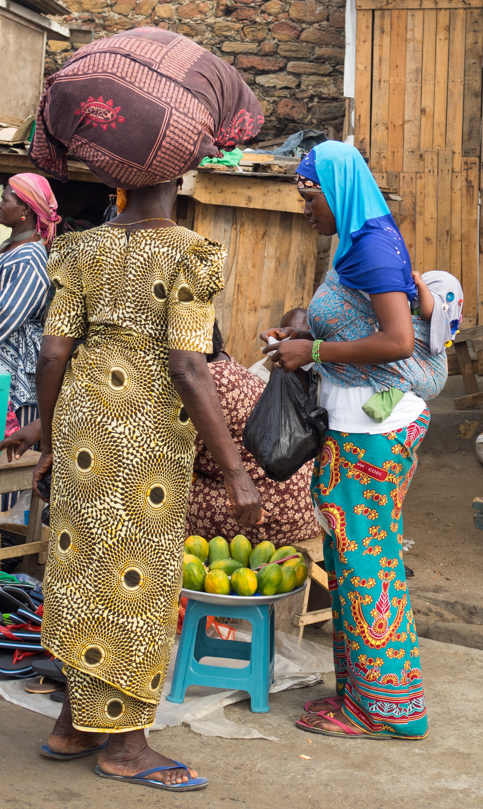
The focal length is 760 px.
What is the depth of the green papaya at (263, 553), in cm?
325.8
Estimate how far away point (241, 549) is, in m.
3.34
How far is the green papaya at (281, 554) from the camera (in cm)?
322.7
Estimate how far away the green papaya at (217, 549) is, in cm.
332.6
